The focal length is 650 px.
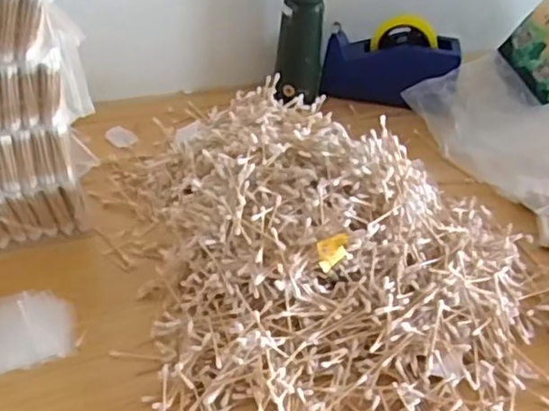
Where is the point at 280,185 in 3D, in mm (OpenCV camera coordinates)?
(7, -21, 677)

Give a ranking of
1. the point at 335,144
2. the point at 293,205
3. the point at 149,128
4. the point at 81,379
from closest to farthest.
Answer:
the point at 81,379, the point at 293,205, the point at 335,144, the point at 149,128

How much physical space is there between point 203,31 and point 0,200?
16.96 inches

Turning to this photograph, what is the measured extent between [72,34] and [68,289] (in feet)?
0.918

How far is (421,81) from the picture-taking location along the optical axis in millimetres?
947

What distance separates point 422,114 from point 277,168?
1.056ft

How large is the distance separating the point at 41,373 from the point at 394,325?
324 millimetres

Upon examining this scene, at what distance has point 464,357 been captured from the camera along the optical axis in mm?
623

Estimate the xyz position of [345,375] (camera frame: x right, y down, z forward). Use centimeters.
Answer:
(6.7, 15.8, 60.3)

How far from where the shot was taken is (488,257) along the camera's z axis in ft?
2.305

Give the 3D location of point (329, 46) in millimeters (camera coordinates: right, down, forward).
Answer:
(82, -238, 965)

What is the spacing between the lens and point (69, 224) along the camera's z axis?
2.403 ft

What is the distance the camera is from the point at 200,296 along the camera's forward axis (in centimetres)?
65.2

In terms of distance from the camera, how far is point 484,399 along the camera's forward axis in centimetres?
59.4

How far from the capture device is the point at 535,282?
72.2 centimetres

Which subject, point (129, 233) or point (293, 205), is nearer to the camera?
point (293, 205)

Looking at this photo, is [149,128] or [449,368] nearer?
[449,368]

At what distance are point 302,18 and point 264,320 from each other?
1.463 feet

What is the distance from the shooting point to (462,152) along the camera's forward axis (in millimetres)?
890

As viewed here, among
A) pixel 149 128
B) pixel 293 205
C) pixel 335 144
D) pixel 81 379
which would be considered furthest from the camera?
pixel 149 128

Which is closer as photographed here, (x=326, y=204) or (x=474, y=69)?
(x=326, y=204)

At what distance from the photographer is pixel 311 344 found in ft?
1.998

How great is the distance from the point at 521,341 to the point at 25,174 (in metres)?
0.528
